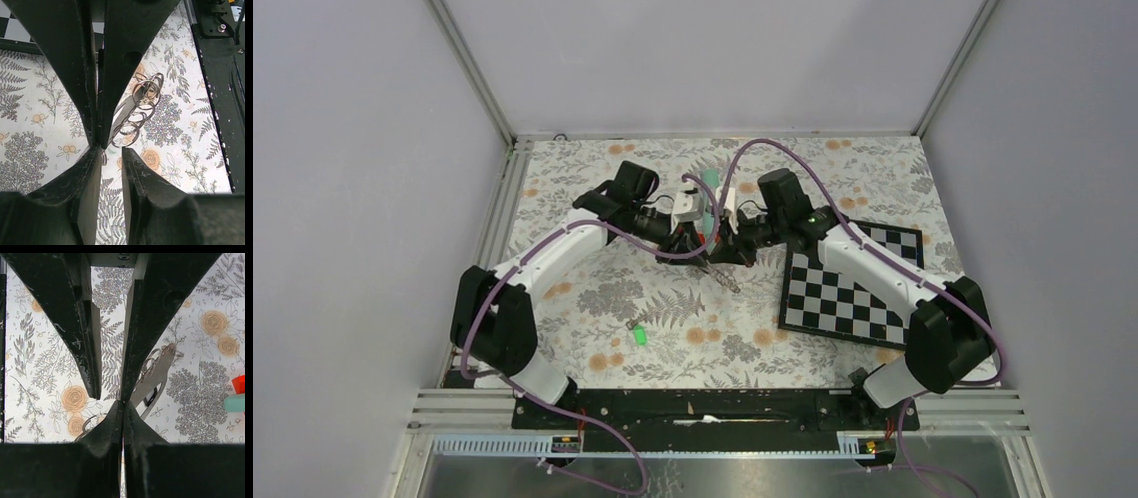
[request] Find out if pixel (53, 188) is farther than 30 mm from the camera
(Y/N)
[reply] Y
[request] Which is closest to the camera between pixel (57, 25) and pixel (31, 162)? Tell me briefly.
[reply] Pixel (57, 25), I think.
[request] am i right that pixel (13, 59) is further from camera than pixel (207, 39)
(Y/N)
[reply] N
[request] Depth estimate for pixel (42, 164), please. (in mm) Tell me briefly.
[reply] Depth: 310 mm.
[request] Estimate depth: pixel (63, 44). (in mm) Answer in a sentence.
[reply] That's 85 mm.
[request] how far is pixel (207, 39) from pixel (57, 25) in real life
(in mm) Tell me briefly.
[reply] Close to 406 mm.
